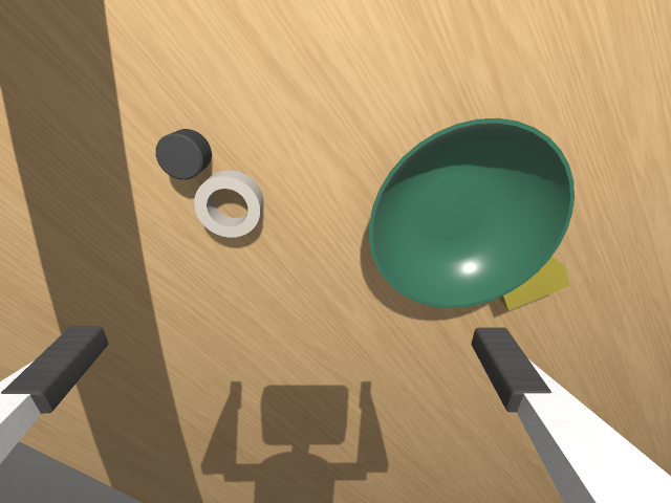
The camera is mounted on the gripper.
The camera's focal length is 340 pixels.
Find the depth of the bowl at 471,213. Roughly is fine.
29cm.
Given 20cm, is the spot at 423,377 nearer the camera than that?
No.
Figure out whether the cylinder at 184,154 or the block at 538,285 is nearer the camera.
The cylinder.
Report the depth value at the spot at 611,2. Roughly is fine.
23cm.
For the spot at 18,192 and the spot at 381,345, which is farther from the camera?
The spot at 381,345.
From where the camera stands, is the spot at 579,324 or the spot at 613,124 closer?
The spot at 613,124.
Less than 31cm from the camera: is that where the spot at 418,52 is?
Yes.
